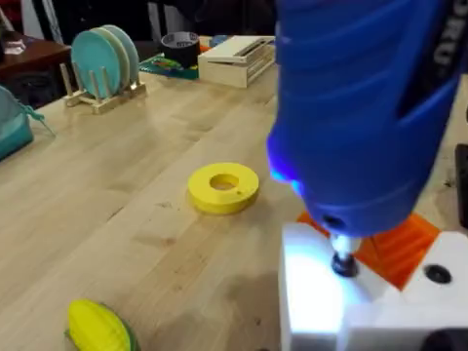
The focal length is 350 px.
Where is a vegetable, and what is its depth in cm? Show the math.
Position in the image: (99, 327)
Edge pixels: (68, 325), (128, 325)
Size in pixels = 128 − 68 = 60 px
Actual size ≈ 5.0 cm
Distance from the camera = focal length × actual size / size in pixels = 350 × 5.0 / 60 = 29.2 cm
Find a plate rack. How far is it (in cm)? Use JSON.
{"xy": [105, 103], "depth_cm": 64.0}
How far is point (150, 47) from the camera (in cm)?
279.0
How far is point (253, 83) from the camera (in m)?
0.775
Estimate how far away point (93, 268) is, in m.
0.356
